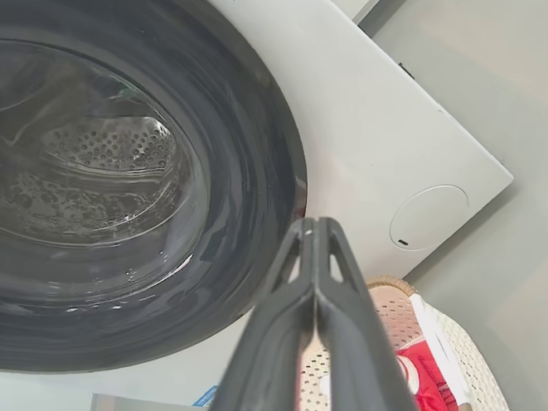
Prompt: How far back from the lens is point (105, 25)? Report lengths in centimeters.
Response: 34.0

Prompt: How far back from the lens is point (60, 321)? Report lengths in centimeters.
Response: 52.3

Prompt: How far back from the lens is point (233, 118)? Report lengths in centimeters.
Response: 38.9

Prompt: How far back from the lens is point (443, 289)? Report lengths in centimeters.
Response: 56.2

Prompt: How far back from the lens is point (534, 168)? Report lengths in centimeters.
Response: 52.2

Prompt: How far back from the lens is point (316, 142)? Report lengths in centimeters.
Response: 42.5

